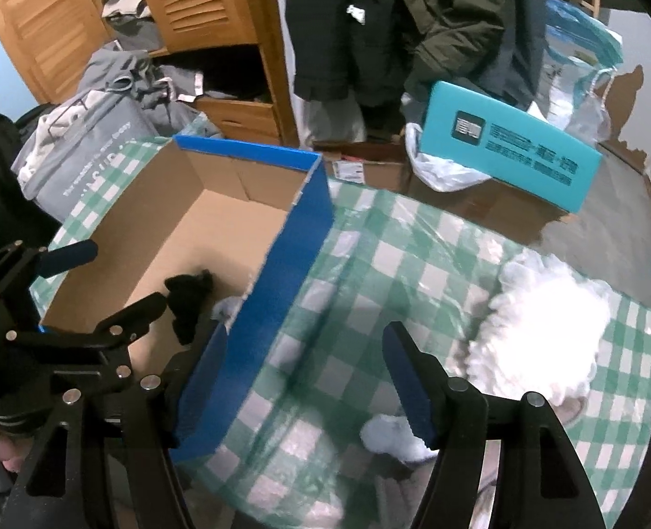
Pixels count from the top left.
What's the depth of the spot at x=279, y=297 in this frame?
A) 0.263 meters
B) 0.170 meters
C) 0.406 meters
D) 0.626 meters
A) 0.263 meters
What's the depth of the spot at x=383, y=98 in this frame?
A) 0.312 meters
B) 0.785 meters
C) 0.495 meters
C) 0.495 meters
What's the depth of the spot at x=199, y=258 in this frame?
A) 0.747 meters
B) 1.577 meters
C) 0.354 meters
C) 0.354 meters
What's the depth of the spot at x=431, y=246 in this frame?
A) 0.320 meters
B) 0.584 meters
A) 0.320 meters
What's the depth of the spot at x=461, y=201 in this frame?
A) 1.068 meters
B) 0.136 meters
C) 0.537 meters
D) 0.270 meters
C) 0.537 meters
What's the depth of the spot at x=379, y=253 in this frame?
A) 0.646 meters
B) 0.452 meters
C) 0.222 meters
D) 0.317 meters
D) 0.317 meters
